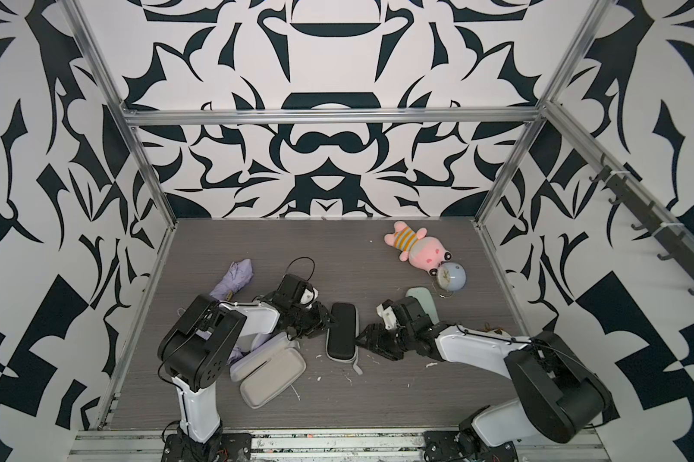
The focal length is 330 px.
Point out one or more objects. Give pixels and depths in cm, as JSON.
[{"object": "blue round alarm clock", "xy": [451, 276], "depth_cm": 97.4}, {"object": "pink plush pig toy", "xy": [427, 254], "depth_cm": 104.8}, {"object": "aluminium cage frame", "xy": [545, 111], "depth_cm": 90.6}, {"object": "lavender open umbrella case", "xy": [280, 371], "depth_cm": 85.8}]
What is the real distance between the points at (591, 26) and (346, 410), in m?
1.09
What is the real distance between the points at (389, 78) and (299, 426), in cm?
92.5
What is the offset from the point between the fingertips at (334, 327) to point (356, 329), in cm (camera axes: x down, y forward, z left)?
0.4, -0.8, -6.1
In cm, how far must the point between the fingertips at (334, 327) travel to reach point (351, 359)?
10.3
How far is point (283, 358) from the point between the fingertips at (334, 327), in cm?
16.5
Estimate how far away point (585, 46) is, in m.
0.80
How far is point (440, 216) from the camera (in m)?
1.27
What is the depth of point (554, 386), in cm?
45.3
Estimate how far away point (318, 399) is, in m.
0.83
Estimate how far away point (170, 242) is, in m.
1.20
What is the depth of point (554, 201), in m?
0.91
